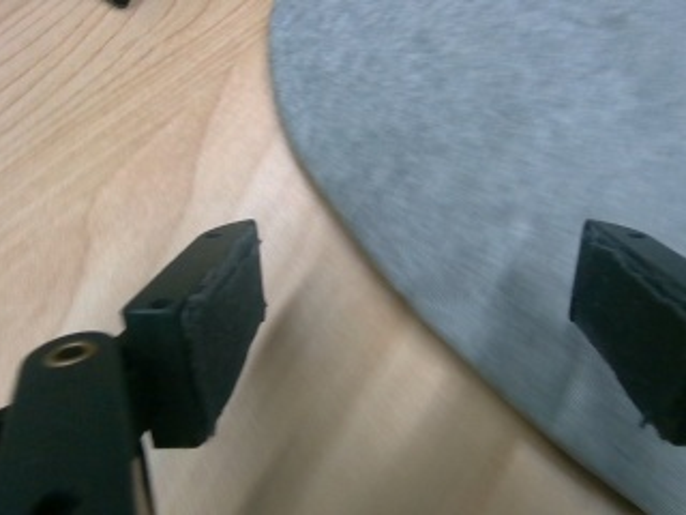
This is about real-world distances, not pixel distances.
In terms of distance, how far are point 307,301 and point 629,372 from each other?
0.071 meters

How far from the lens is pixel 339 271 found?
119 millimetres

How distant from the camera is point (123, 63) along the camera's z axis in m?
0.145

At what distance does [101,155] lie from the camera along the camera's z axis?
5.23 inches

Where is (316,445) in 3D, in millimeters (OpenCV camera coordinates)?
(-6, 41, 103)

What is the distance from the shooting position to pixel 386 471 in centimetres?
10.1

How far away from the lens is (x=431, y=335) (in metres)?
0.112

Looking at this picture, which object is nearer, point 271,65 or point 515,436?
point 515,436

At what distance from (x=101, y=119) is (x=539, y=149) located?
0.126 metres

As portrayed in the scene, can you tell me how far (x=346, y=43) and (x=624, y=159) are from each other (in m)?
0.093

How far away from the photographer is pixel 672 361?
0.217 ft

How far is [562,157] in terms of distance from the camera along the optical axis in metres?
0.131

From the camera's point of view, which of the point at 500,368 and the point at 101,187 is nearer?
the point at 500,368

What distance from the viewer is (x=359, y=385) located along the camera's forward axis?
10.8cm

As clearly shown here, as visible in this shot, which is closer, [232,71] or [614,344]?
[614,344]

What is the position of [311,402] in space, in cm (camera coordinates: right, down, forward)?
(-0.7, 3.3, 10.7)

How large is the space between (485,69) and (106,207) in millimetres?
117

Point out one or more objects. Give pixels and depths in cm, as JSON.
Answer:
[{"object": "desk", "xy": [69, 140], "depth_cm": 13.5}, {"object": "grey felt mat", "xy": [620, 140], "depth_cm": 13.4}]
